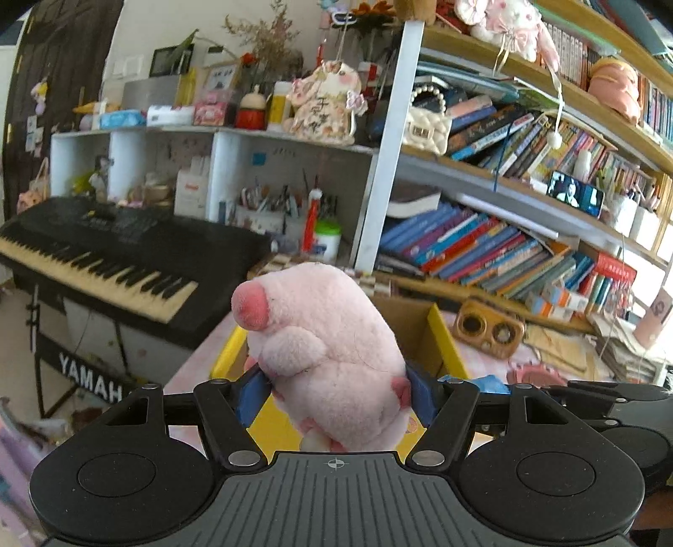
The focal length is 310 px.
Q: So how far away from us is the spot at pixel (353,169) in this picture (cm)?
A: around 87.7 cm
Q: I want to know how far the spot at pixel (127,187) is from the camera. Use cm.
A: around 83.5 cm
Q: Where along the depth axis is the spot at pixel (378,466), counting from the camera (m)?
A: around 0.058 m
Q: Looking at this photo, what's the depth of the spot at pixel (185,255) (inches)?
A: around 23.6 in
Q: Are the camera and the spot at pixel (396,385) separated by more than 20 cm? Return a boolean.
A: false
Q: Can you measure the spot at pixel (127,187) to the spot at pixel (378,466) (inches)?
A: around 44.1 in
